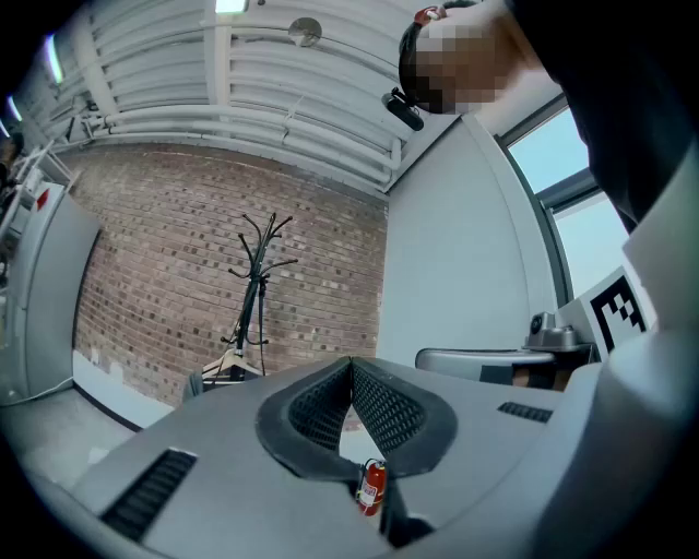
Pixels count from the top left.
the spot at pixel [440, 298] depth (from camera): 89.5 cm.
distance camera to the spot at pixel [459, 295]: 79.2 cm.
sensor-to-rack seen at [255, 289] distance: 75.4 cm.
sensor-to-spot at pixel [477, 316] distance: 66.8 cm.
sensor-to-spot at pixel [212, 192] distance: 101.6 cm.
the spot at pixel [389, 307] depth from viewpoint: 129.0 cm.
depth at the spot at pixel [414, 227]: 124.6 cm.
distance camera to the spot at pixel [299, 205]: 129.1 cm.
